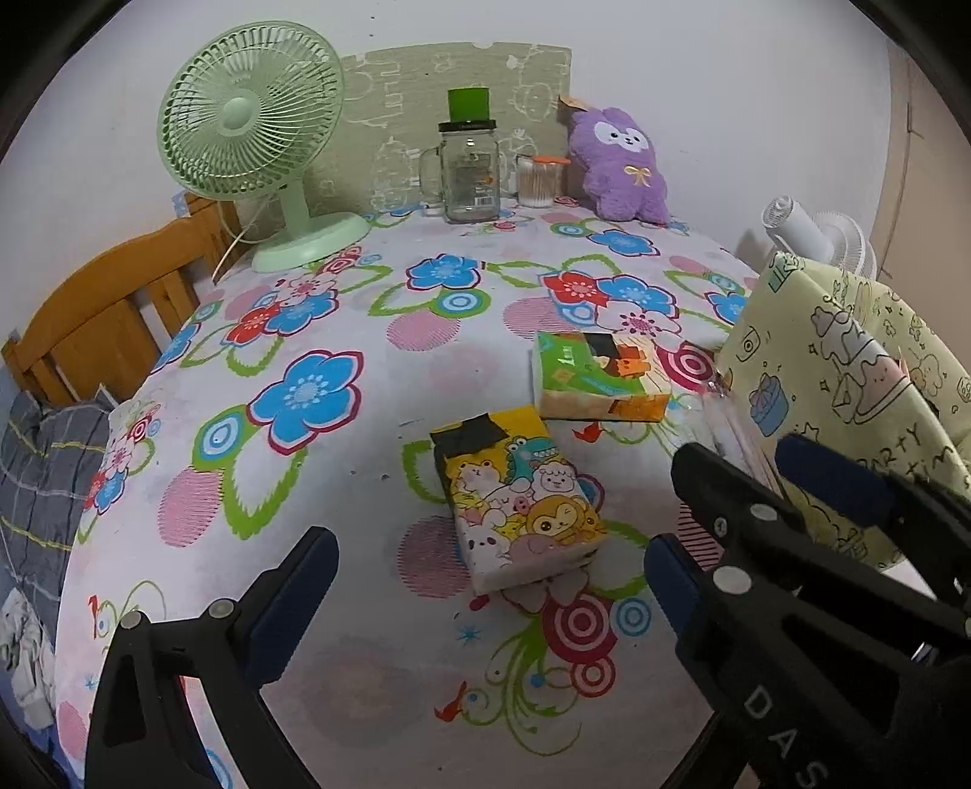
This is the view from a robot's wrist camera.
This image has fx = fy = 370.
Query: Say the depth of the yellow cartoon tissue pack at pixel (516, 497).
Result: 14.1 cm
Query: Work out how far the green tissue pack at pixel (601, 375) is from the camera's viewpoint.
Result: 19.4 cm
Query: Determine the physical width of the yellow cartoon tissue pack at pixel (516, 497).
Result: 5.2 cm
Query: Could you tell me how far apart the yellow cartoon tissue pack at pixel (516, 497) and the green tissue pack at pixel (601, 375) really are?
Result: 9.1 cm
